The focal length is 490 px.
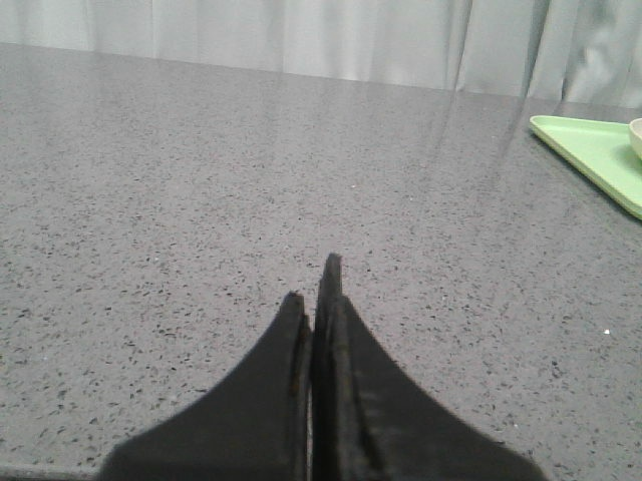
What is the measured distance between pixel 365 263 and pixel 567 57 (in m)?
0.615

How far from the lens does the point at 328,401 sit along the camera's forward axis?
8.8 cm

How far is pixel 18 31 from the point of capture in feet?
2.310

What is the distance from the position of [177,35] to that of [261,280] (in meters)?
0.565

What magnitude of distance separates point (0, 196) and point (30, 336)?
5.65 inches

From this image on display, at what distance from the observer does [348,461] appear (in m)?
0.066

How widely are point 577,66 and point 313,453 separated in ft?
2.626

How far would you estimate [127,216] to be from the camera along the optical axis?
0.996 ft

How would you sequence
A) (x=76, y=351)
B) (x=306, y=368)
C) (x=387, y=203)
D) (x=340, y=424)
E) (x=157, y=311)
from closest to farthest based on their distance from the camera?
(x=340, y=424) → (x=306, y=368) → (x=76, y=351) → (x=157, y=311) → (x=387, y=203)

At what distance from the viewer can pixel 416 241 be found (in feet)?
1.027

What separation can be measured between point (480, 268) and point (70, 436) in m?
0.223

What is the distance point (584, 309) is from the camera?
0.265 m

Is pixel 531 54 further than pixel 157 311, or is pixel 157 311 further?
pixel 531 54

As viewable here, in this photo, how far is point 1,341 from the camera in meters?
0.202

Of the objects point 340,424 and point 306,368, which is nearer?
point 340,424

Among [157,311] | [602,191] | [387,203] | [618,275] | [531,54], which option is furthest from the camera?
[531,54]

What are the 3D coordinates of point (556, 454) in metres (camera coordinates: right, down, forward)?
(0.085, 0.086, 0.181)

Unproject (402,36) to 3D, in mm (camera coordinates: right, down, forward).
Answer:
(116, -262, 712)

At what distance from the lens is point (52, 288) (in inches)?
9.27

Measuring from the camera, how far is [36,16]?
695 mm

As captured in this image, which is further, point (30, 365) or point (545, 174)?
point (545, 174)

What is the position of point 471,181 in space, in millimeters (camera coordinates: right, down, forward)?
(126, -31, 415)

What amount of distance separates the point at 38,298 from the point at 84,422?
0.265 ft
